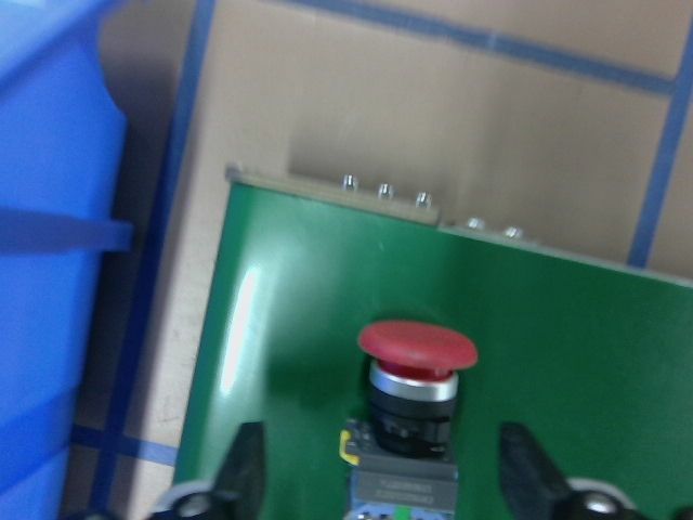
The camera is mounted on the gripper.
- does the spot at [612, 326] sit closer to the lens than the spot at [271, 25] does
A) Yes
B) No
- A
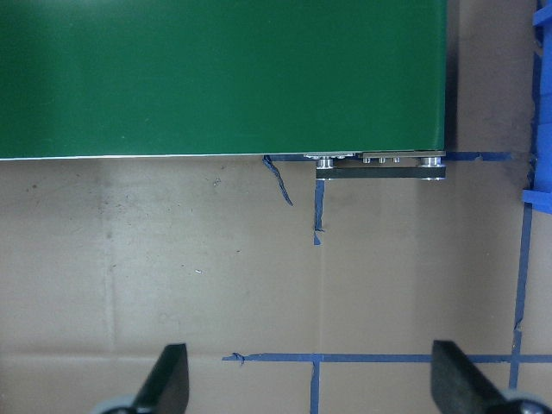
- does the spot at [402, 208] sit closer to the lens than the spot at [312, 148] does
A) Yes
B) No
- B
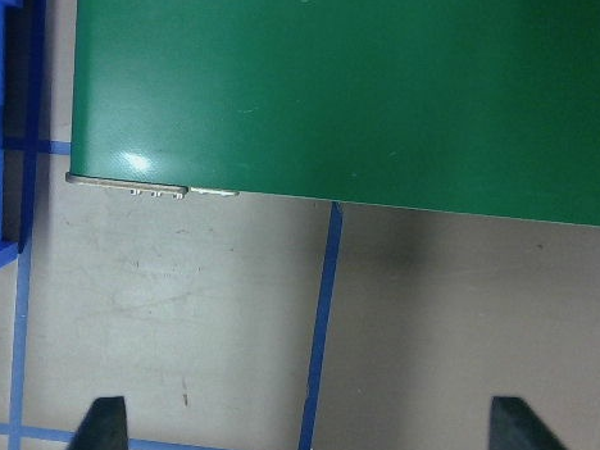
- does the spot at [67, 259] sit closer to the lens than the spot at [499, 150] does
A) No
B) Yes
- A
